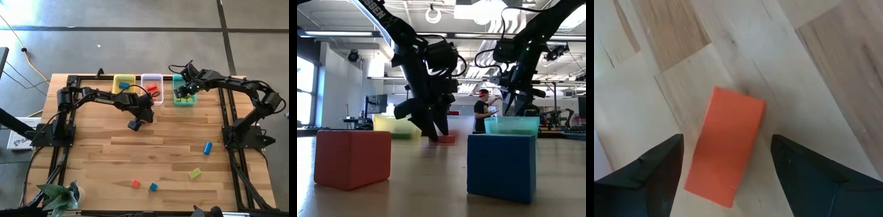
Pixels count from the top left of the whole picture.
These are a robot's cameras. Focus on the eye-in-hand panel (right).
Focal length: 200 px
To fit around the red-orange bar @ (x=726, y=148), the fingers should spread 29 mm.
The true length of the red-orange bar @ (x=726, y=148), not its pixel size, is 60 mm.
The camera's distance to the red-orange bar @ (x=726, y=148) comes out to 103 mm.
